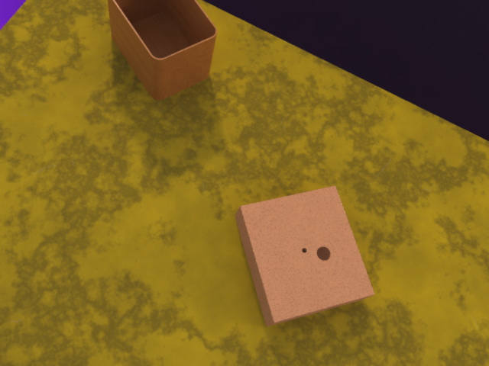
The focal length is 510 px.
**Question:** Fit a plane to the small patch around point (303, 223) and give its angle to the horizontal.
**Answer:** 0°

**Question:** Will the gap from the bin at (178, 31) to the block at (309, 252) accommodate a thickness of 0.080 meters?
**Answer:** Yes

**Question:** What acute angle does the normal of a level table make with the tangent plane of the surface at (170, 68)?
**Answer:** 0°

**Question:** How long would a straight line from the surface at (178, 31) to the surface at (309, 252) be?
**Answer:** 0.318 meters

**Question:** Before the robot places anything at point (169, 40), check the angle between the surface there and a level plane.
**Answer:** 0°

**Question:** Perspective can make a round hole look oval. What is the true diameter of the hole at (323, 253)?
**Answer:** 0.015 meters

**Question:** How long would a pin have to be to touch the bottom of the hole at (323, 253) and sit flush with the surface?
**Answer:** 0.011 meters

